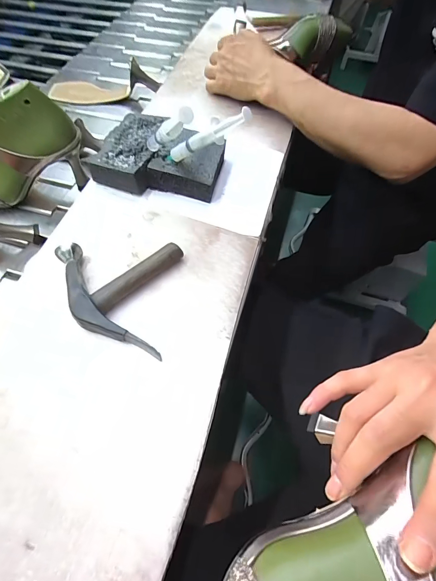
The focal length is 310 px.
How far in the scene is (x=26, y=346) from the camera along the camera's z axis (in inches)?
12.54

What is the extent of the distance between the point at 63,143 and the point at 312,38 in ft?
1.491

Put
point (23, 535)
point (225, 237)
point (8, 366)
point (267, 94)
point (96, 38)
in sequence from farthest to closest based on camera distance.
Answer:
point (96, 38), point (267, 94), point (225, 237), point (8, 366), point (23, 535)

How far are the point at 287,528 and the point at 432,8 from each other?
771 millimetres

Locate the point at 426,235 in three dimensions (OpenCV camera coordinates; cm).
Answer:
(45.4, -11.9, 68.3)

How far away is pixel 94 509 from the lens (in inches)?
9.89

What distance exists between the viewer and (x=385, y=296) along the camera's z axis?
1046mm

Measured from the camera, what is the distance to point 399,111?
422 mm

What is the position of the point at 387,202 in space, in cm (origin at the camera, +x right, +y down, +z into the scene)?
(36.4, -18.8, 67.3)

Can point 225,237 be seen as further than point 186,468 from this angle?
Yes

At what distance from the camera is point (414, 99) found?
419 mm

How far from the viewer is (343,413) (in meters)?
0.234

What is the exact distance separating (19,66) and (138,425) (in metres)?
0.894

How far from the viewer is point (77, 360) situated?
31.2 cm

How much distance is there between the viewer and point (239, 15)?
0.736 m

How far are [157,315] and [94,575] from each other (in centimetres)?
21.0

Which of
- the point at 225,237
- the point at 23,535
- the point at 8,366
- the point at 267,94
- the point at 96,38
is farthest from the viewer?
the point at 96,38

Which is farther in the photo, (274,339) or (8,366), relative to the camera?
(274,339)

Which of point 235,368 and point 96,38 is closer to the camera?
point 235,368

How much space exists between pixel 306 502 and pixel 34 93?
0.589 meters

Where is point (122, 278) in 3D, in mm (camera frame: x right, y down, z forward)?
(-104, -13, 340)

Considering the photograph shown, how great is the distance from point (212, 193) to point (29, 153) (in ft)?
0.839

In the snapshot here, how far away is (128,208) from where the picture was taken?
1.350 feet
